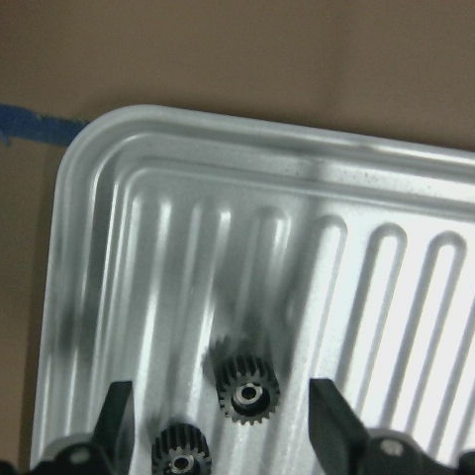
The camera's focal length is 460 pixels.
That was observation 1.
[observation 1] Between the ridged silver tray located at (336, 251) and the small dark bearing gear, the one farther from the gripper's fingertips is the ridged silver tray.
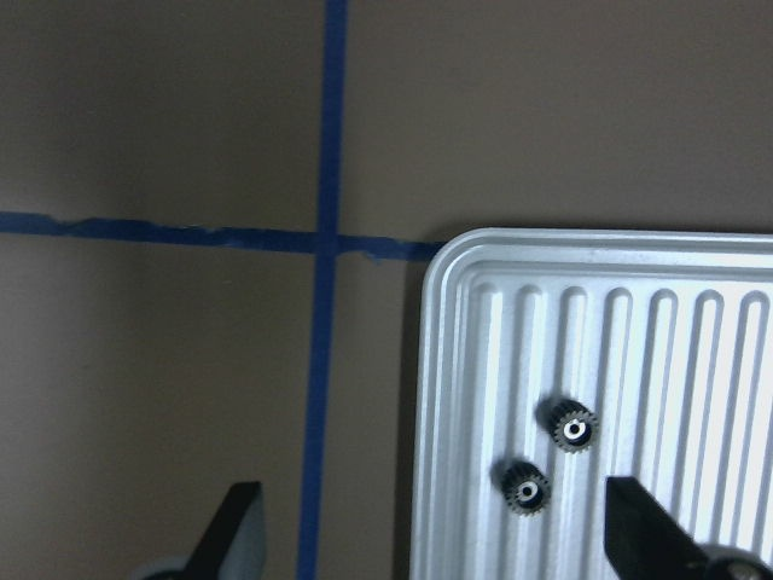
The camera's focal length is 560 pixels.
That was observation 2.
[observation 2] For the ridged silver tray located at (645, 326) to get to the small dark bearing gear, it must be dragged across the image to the left.
